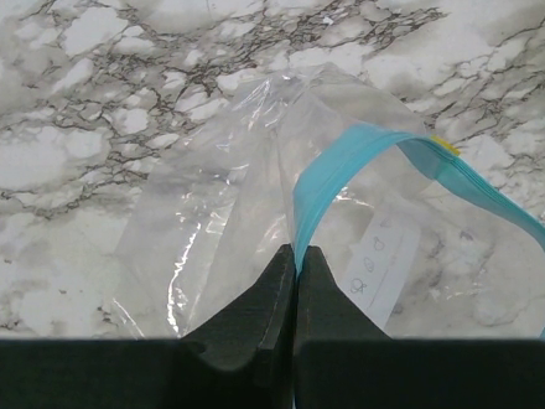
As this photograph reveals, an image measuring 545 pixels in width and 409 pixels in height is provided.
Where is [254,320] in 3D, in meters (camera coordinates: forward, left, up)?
(0.088, 0.003, -0.021)

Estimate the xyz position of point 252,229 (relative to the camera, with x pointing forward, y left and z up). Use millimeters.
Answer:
(354, 14, -18)

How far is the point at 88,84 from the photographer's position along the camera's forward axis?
41.3 centimetres

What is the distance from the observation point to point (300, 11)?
0.385 m

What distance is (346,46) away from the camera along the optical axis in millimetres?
369

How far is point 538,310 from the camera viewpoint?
0.298m

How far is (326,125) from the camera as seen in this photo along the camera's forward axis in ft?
1.170

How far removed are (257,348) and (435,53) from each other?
1.092ft

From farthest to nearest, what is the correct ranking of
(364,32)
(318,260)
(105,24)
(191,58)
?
1. (105,24)
2. (191,58)
3. (364,32)
4. (318,260)

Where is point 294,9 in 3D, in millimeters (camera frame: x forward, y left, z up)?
(387, -18, 157)

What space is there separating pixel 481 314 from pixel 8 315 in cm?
34.1

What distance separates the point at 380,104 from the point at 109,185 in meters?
0.216

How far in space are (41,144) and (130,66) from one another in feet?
0.313

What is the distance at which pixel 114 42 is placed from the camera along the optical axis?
417 mm

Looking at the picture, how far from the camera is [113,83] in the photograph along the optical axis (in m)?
0.409

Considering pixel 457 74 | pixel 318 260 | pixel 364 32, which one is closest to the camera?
pixel 318 260

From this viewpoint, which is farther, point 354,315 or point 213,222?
point 213,222

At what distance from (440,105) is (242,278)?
18.9 cm

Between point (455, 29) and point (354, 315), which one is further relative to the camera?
point (455, 29)

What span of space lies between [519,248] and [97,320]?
0.987 feet

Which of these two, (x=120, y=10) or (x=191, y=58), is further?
(x=120, y=10)

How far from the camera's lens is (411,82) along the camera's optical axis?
0.351 metres

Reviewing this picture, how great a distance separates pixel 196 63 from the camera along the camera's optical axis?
39.5cm
